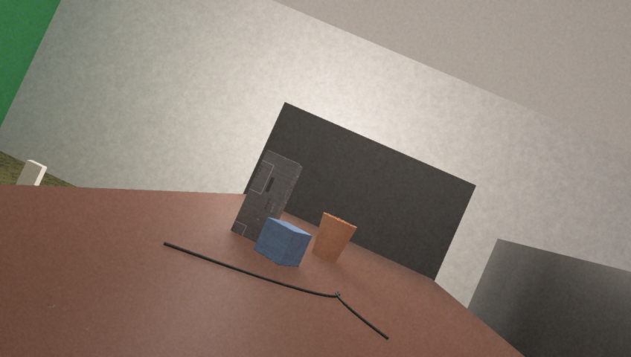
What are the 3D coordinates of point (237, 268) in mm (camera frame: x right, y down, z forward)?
(-93, 109, 454)

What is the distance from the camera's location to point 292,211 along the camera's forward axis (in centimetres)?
146.2

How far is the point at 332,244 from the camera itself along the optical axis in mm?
789

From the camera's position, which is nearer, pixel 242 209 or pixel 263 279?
pixel 263 279

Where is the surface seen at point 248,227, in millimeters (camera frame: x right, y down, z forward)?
(-119, 86, 667)

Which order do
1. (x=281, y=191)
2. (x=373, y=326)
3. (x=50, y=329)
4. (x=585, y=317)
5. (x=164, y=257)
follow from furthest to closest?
(x=585, y=317)
(x=281, y=191)
(x=373, y=326)
(x=164, y=257)
(x=50, y=329)

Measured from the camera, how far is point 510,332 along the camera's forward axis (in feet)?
3.632

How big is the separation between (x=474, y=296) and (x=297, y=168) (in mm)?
1079

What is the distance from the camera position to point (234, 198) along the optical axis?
116.6 cm

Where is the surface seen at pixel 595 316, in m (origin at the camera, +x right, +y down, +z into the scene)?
(0.616, 0.303, 0.831)

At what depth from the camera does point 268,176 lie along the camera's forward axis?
26.37 inches

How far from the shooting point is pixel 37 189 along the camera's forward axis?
1.396 ft

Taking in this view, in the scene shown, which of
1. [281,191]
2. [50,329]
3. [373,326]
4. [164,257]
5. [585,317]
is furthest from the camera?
[585,317]

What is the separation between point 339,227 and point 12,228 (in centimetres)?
56.7

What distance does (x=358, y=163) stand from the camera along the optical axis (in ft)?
4.786

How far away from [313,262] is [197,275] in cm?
35.8

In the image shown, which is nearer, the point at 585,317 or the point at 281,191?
the point at 281,191

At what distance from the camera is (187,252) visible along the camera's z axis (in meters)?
0.435

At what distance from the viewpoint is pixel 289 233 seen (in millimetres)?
578

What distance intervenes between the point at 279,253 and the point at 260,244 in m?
0.041

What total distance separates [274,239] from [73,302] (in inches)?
14.22

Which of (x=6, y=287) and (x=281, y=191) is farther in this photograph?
(x=281, y=191)

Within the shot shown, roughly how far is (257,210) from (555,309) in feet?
2.691
